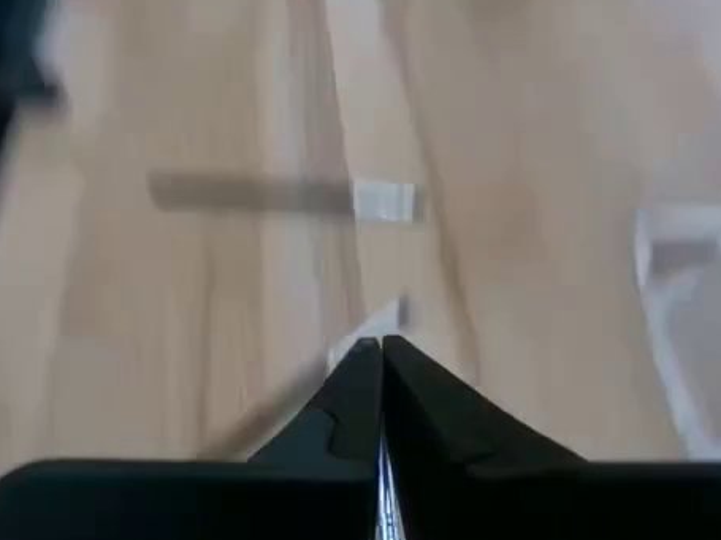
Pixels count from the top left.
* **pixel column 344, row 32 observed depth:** 307 millimeters
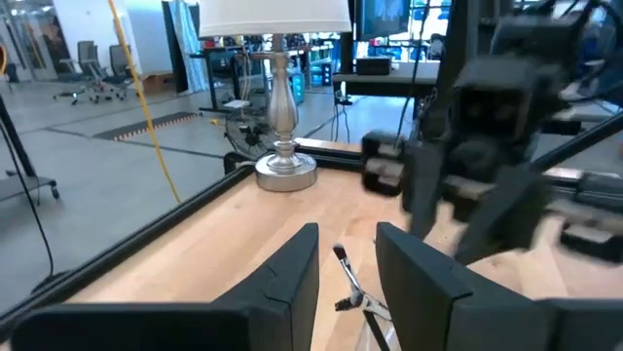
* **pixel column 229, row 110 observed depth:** 4642 millimeters
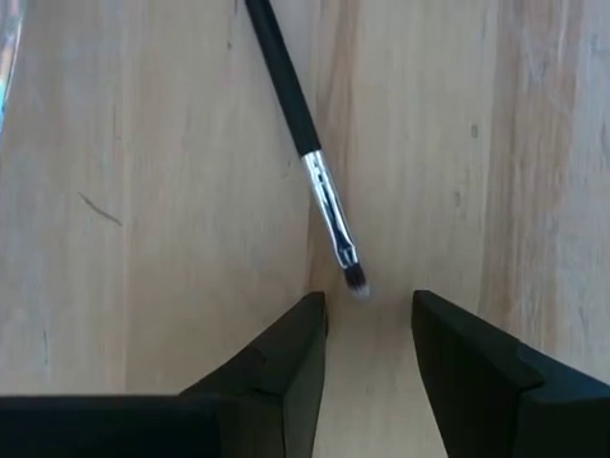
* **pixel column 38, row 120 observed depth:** 106 millimeters
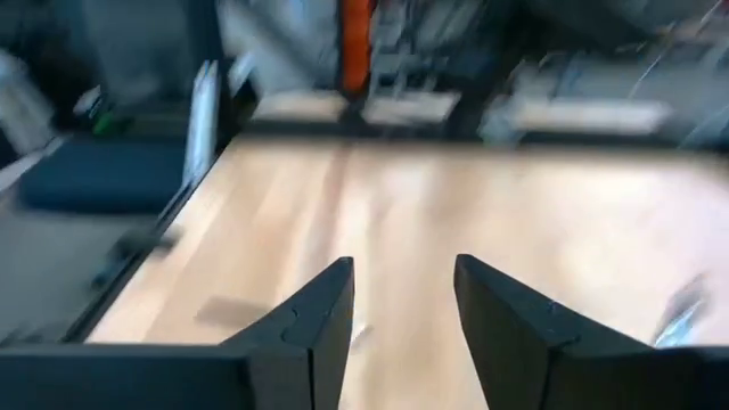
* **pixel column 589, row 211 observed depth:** 447 millimeters
